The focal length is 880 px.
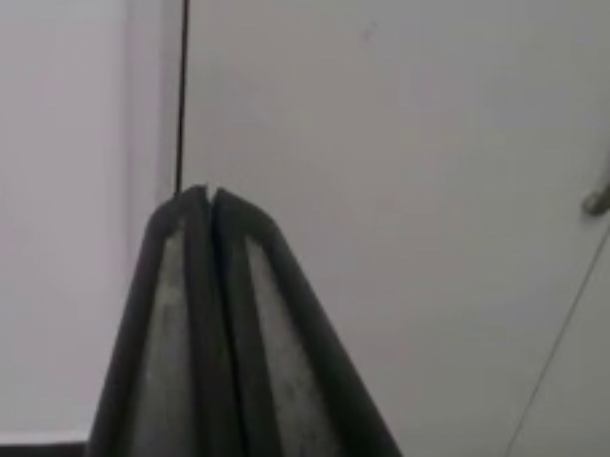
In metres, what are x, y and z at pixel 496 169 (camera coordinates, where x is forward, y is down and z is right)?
(0.435, -0.027, 0.086)

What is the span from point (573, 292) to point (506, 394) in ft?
0.266

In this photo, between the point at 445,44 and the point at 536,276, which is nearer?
the point at 445,44

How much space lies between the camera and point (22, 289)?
71.7 centimetres

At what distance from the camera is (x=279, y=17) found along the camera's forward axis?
356 millimetres

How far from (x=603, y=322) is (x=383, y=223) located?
16.1 centimetres

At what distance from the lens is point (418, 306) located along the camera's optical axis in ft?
1.580

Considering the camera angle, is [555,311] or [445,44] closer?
[445,44]

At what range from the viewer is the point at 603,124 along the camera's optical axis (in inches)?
17.11

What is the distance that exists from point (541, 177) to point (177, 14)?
0.201m

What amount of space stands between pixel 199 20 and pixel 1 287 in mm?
445

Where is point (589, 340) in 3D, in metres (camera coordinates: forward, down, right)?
(0.529, 0.064, 0.157)

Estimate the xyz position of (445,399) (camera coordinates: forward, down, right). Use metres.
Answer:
(0.537, 0.102, 0.079)

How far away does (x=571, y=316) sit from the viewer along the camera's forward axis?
1.684ft

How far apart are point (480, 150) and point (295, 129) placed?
91 millimetres

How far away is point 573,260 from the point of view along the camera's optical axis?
19.18 inches

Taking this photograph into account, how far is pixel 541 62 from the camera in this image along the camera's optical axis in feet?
1.328

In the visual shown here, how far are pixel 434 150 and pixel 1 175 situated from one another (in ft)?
1.210

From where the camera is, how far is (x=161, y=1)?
0.339 metres

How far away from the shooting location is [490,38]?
390 mm
